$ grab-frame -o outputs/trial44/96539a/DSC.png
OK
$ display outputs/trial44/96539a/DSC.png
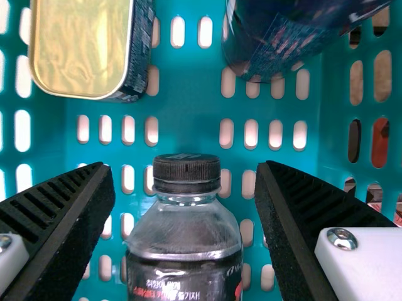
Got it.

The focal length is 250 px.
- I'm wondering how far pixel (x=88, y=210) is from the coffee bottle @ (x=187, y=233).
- 5.2 centimeters
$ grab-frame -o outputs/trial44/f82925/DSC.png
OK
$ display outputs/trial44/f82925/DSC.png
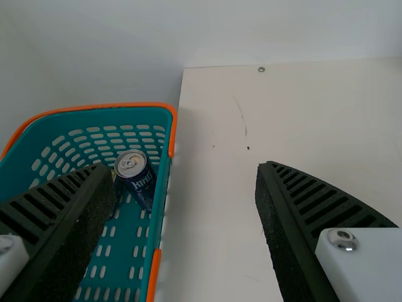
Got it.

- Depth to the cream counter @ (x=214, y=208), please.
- 35.5 centimeters
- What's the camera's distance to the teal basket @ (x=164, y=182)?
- 34.7 centimeters
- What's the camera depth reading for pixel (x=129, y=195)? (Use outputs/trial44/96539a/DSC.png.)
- 19.1 centimeters
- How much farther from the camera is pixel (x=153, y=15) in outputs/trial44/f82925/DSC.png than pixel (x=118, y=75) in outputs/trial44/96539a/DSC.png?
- 33.0 centimeters
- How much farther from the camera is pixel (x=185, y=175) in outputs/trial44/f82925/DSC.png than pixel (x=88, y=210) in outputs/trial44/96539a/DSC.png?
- 30.1 centimeters
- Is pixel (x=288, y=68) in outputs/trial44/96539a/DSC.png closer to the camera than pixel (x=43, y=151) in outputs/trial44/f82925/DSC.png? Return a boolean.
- true
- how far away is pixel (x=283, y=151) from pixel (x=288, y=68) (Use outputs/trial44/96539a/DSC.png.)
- 6.9 centimeters
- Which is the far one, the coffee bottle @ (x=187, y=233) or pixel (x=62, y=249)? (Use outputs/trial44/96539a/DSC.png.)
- the coffee bottle @ (x=187, y=233)
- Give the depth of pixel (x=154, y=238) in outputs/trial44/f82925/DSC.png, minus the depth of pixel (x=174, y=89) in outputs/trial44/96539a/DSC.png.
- 9.7 centimeters
